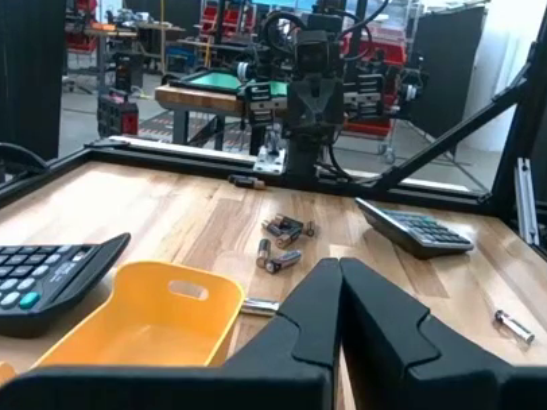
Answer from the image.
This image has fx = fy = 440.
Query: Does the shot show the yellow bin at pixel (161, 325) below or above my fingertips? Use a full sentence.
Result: The yellow bin at pixel (161, 325) appears below the fingertips in the shot.
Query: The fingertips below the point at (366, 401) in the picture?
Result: No.
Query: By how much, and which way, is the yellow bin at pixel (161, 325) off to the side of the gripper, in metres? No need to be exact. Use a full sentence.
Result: Lining my fingers up with the yellow bin takes a sideways move of 0.13 m to the left.
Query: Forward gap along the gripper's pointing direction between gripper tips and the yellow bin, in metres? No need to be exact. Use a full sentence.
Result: The approach depth from the fingertips to the yellow bin is about 0.21 m.
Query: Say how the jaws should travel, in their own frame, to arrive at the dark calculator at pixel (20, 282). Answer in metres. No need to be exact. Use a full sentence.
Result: You'd move 0.24 m to the left, 0.13 m down and 0.22 m forward.
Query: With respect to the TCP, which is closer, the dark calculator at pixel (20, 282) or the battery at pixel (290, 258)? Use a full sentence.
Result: Out of the dark calculator at pixel (20, 282) and the battery at pixel (290, 258), the TCP is closer to the dark calculator.
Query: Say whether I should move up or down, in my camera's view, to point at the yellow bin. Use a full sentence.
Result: To face the yellow bin head-on, the arm should shift in its camera frame down.
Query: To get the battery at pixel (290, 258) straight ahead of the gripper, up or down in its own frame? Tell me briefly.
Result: You'd move down.
